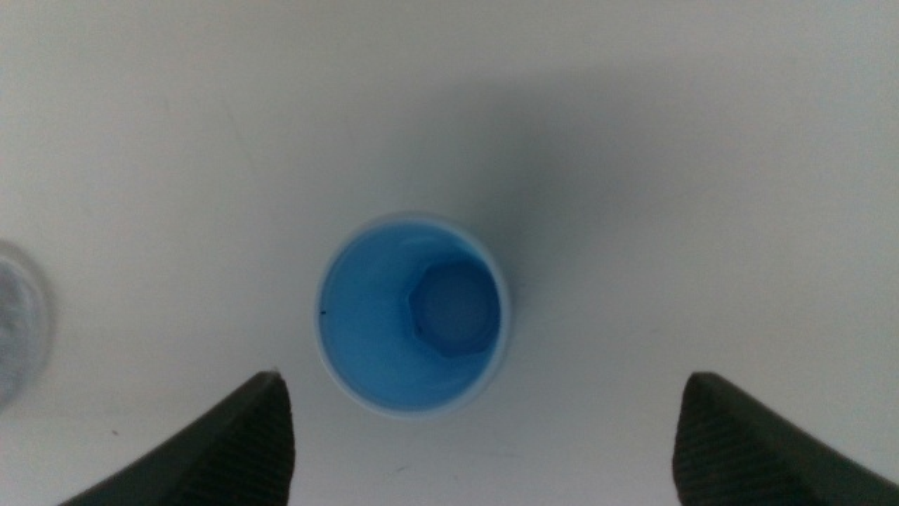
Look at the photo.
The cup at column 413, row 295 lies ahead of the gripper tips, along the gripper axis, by 0.170 metres.
